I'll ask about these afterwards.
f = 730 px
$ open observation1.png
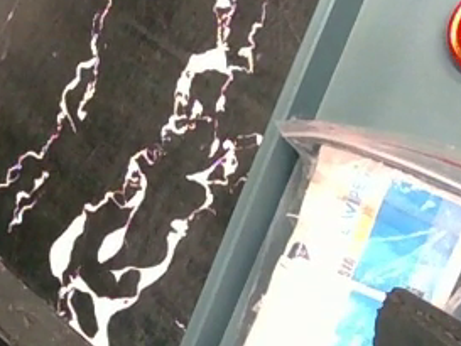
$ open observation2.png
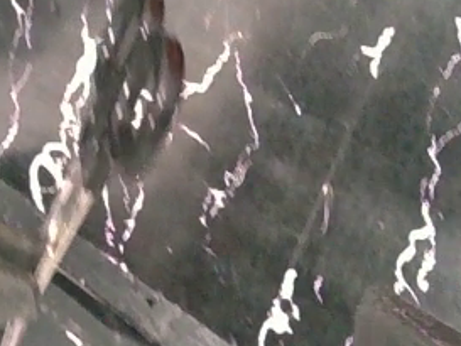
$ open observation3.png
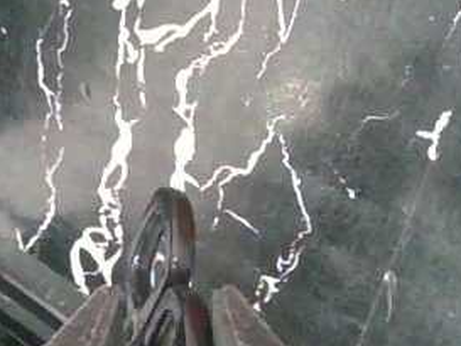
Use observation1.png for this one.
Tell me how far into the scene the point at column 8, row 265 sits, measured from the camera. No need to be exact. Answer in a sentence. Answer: In camera coordinates, the point at column 8, row 265 has a depth of 272 mm.
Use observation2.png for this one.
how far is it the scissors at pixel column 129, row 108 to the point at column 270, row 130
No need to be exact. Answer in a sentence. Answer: From the scissors at pixel column 129, row 108 to the point at column 270, row 130 it is 70 mm.
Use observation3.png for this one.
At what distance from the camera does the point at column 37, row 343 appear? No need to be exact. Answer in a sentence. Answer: The camera is separated from the point at column 37, row 343 by 375 mm.
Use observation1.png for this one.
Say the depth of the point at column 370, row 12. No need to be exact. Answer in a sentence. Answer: The point at column 370, row 12 is at a depth of 225 mm.
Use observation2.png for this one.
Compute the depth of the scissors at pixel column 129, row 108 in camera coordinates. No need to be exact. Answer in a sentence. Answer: The camera depth at the scissors at pixel column 129, row 108 is 315 mm.
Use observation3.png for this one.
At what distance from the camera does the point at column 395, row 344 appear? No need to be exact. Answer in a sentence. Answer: The estimated depth of the point at column 395, row 344 from the camera is 256 mm.
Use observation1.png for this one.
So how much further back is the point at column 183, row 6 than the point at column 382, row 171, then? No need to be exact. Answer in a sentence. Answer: Compared with the point at column 382, row 171, the point at column 183, row 6 is farther from the lens by 40 mm.
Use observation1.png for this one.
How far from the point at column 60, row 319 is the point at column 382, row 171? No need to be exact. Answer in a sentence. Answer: Taking depth into account, the point at column 382, row 171 and the point at column 60, row 319 are 134 mm apart.
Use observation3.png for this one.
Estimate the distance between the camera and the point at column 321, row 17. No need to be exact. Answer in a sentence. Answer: The point at column 321, row 17 sits 253 mm from the camera.
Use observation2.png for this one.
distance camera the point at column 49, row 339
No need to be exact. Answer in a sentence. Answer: Looking through the camera, the point at column 49, row 339 is about 368 mm away.
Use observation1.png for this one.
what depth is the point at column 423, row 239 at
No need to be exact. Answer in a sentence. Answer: In camera coordinates, the point at column 423, row 239 has a depth of 211 mm.
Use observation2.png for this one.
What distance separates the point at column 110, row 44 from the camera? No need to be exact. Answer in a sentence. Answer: The point at column 110, row 44 is at a depth of 317 mm.
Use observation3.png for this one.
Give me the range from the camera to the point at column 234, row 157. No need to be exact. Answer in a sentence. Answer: In camera coordinates, the point at column 234, row 157 has a depth of 282 mm.
